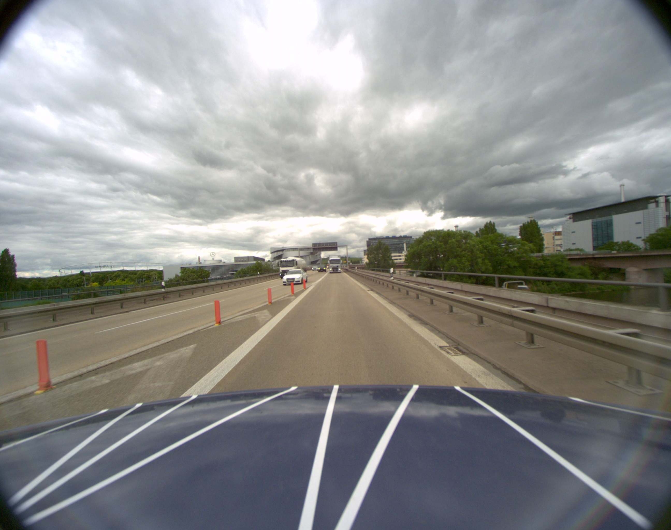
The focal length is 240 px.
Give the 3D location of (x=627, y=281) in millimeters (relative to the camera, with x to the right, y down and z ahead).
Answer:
(97803, 4708, 79213)

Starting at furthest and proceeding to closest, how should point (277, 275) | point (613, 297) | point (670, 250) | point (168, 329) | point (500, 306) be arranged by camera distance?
1. point (670, 250)
2. point (277, 275)
3. point (168, 329)
4. point (500, 306)
5. point (613, 297)

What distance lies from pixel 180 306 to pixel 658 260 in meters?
131

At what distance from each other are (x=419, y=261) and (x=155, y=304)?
72628 mm

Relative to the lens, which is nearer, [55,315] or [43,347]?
[43,347]

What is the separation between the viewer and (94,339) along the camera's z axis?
22.5 ft

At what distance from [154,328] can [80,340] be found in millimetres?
1730

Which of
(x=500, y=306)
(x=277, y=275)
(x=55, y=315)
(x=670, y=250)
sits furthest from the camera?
(x=670, y=250)

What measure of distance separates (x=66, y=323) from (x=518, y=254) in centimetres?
9202

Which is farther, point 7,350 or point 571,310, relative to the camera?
point 7,350

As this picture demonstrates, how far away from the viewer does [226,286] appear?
2422cm

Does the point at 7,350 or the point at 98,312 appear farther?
the point at 98,312

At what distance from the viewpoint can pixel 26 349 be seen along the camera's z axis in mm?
6440

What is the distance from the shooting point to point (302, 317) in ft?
25.6

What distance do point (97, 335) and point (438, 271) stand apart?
264 ft

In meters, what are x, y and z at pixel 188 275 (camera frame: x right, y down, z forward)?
(-40.56, 2.25, 64.44)

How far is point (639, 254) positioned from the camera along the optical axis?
77631 millimetres

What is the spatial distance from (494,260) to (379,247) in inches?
1466

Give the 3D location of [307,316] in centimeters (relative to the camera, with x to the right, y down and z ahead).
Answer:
(-101, 165, 805)

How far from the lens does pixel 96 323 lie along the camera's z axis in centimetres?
998

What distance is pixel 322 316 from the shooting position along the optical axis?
7.86 metres

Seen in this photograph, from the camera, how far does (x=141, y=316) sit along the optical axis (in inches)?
418

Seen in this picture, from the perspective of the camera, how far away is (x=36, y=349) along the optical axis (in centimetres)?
639
